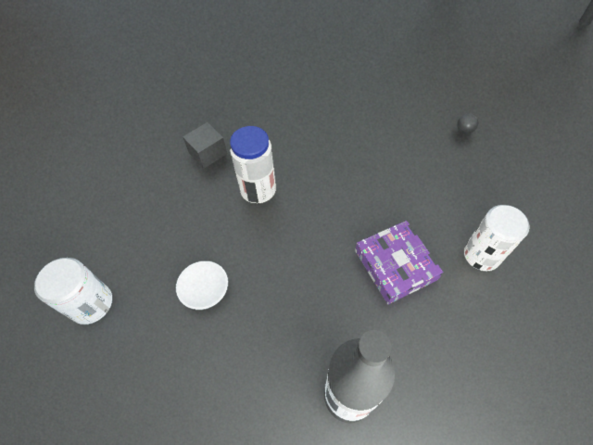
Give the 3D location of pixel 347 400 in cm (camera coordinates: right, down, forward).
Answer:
(5.8, 19.9, 47.2)

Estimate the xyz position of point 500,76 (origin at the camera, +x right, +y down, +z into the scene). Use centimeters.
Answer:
(48.9, -34.8, 99.8)

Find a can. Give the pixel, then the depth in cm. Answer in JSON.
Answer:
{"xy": [496, 237], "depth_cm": 65.5}

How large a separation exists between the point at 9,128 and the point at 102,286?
503mm

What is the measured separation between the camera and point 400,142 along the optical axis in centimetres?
90.3

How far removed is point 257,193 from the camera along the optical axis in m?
0.80

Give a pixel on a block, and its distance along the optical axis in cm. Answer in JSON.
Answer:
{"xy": [205, 145], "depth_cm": 84.7}

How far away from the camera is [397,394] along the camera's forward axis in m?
0.65

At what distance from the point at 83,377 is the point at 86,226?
0.926 ft

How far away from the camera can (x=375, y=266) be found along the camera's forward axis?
28.38 inches

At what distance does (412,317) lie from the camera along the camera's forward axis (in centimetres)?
70.9

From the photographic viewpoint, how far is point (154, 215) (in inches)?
32.50

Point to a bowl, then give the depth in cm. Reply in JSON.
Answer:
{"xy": [202, 285], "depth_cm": 74.5}

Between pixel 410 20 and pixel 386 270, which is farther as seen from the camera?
pixel 410 20

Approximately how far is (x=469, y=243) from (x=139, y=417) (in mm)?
606

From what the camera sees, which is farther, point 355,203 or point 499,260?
point 355,203

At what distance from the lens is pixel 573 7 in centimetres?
112.7

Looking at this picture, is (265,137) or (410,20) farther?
(410,20)

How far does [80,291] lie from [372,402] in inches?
17.83

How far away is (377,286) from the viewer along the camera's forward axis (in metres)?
0.73
